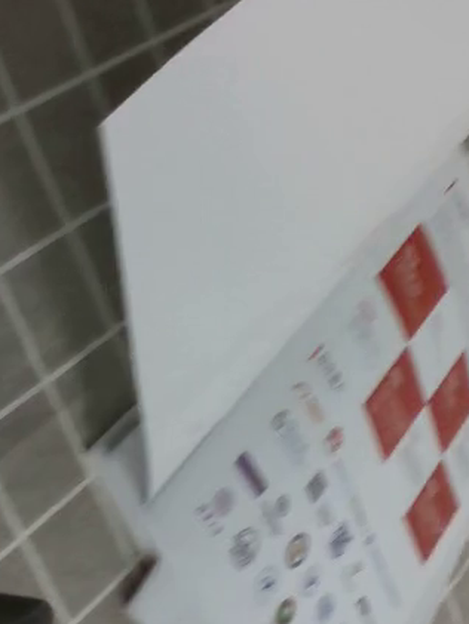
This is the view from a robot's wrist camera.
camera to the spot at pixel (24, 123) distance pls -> The depth is 304 millimetres.
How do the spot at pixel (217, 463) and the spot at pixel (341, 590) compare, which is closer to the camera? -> Should be the spot at pixel (217, 463).
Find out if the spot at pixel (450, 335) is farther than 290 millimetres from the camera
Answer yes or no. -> Yes.
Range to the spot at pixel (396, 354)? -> Around 459 millimetres.
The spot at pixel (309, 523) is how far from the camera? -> Maybe 418 millimetres.
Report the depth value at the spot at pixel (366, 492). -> Around 448 millimetres.
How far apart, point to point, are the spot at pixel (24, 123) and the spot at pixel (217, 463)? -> It comes to 158 millimetres.
